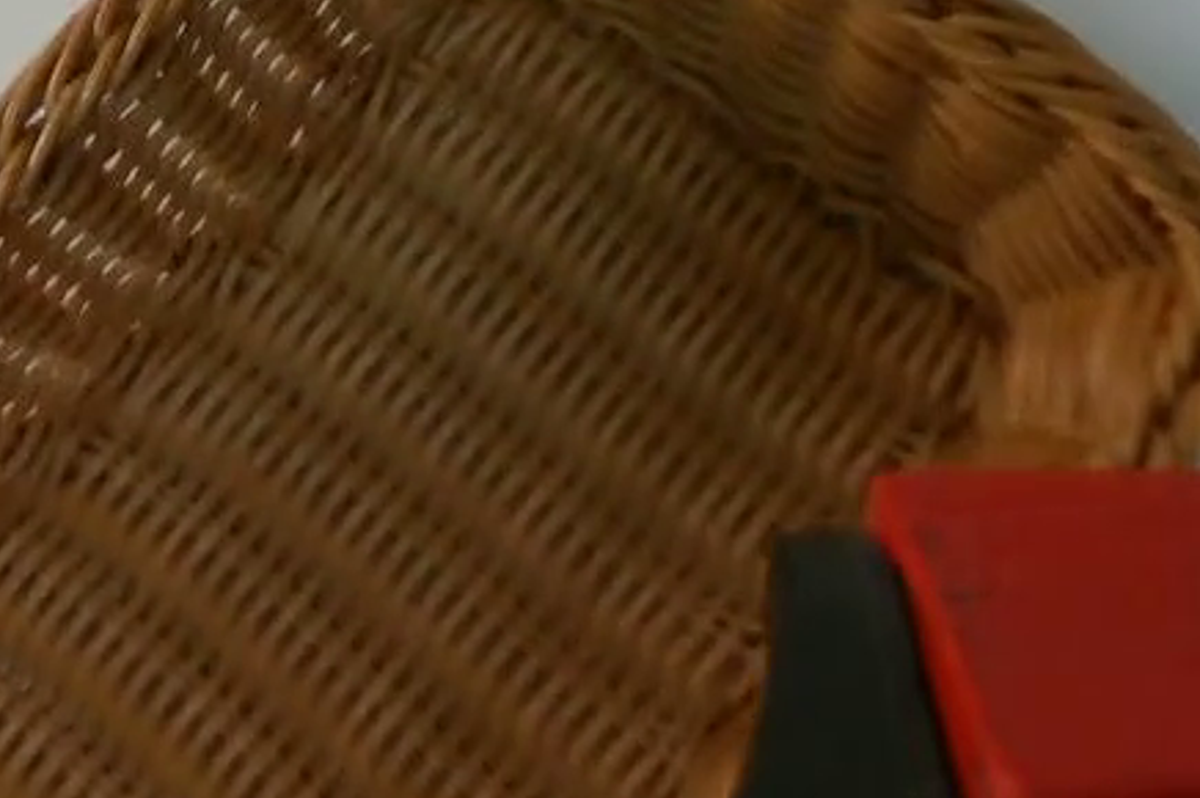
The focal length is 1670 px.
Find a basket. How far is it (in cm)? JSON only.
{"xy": [524, 193], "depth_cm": 33.9}
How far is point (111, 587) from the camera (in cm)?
32.6
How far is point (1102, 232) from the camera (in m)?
0.288
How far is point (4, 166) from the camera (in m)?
0.295
